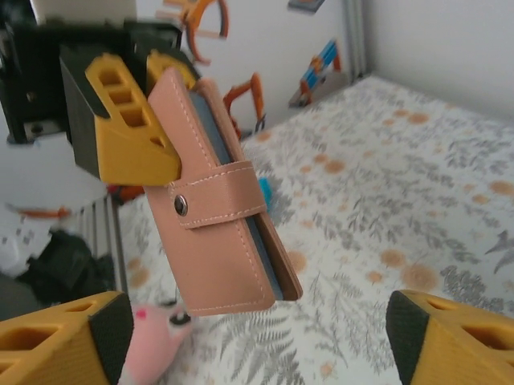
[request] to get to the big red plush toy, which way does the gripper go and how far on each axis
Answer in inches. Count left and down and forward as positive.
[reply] [+4.7, +9.8, +8.0]
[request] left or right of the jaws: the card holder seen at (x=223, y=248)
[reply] left
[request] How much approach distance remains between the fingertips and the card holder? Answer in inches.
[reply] 1.6
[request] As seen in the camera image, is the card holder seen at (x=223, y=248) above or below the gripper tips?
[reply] above
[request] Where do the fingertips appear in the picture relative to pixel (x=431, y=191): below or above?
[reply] below
